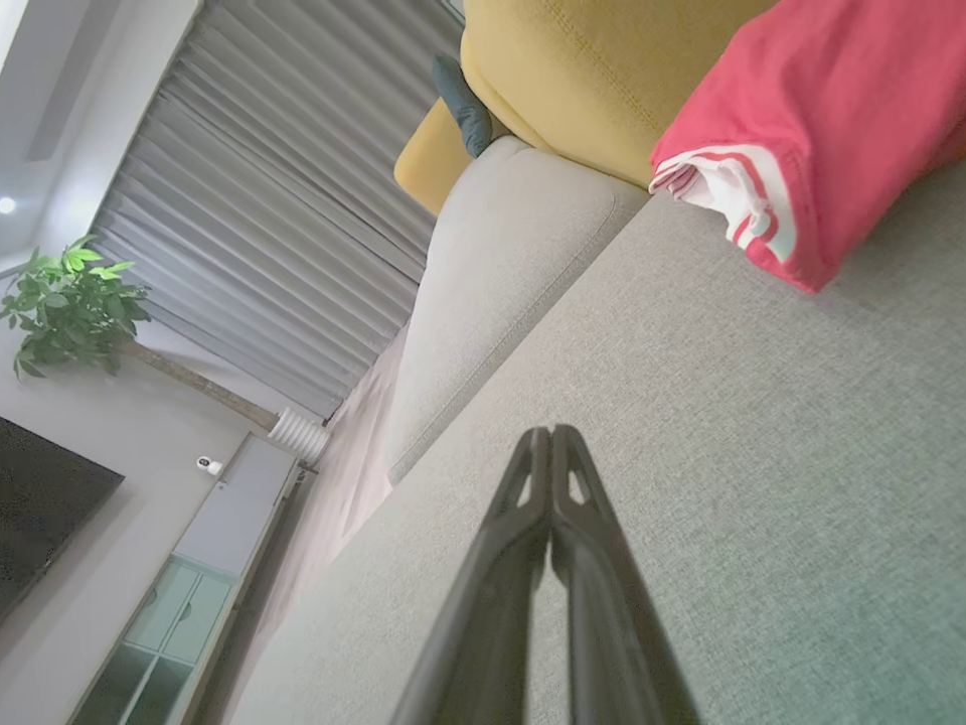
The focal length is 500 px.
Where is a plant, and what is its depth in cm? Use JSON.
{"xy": [72, 306], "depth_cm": 274.3}
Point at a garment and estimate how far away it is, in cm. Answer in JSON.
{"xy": [867, 112], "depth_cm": 16.9}
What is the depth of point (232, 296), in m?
3.73
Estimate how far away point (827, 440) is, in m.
0.16
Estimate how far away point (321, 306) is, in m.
3.86
